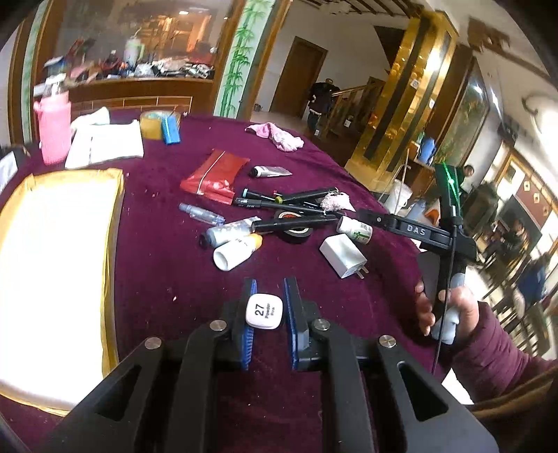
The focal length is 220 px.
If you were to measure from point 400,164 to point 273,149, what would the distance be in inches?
81.22

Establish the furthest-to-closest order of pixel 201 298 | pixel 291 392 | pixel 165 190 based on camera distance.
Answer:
pixel 165 190, pixel 201 298, pixel 291 392

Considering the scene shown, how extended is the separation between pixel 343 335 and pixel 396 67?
2.530 metres

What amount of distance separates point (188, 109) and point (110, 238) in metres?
1.157

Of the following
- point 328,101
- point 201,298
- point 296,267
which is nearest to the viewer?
point 201,298

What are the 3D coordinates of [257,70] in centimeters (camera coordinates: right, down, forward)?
(-6.8, -97.1, 106.3)

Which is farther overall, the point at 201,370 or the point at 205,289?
the point at 205,289

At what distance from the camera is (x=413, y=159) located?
1.894 meters

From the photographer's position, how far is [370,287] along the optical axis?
10.98 inches

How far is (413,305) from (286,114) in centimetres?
517.3

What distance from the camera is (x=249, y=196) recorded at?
0.343 meters

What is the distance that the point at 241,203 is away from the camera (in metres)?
0.324

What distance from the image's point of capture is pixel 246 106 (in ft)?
4.086

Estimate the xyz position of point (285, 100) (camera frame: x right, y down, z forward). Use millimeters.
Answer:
(383, -2974, 4349)

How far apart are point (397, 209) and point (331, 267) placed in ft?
7.725

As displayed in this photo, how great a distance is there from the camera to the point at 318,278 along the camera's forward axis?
10.47 inches

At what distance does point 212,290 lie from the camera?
21.1 cm

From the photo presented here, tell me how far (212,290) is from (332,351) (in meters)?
0.169

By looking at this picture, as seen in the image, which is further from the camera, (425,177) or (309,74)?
(309,74)

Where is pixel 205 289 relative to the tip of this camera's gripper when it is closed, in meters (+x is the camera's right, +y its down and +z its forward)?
(-0.065, 0.027, 0.079)

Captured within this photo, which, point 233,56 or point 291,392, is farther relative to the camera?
point 233,56

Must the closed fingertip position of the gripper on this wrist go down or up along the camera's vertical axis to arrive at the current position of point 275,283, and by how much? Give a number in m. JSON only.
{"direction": "down", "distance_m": 0.028}

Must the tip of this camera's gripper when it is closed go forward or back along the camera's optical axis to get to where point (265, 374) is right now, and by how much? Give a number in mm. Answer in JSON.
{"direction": "forward", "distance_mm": 30}

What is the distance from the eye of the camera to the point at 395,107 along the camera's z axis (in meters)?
1.616

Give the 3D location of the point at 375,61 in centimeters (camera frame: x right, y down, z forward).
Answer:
(265.8, -414.8, 361.0)

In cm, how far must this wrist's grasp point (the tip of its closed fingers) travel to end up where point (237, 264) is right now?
10.8

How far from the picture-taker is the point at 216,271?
0.230 metres
